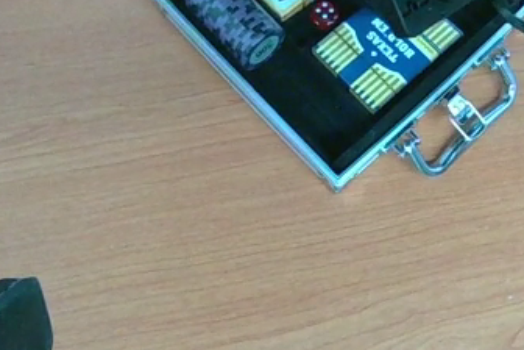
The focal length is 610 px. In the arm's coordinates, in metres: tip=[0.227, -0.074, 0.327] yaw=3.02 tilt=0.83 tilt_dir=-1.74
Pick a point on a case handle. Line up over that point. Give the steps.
Case handle: at (470, 122)
Where the gripper would land: (304, 343)
Offset right in the image ≈ 0.116 m
Offset up in the image ≈ 0.146 m
Image right, in the arm's axes = (cos(yaw), sin(yaw)) = (cos(3.02), sin(3.02)) = (-0.993, 0.121)
Image up, in the arm's axes = (-sin(yaw), cos(yaw)) = (-0.121, -0.993)
Move = offset right * image right + offset up * image up = 0.116 * (-0.993, 0.121) + 0.146 * (-0.121, -0.993) = (-0.133, -0.131) m
Goal = tip + move = (0.227, -0.074) + (-0.133, -0.131) = (0.094, -0.205) m
Length of the move = sqrt((-0.133)^2 + (-0.131)^2) = 0.187 m
Lined up before moving (within 0.02 m)? 0.187 >= 0.02, so no
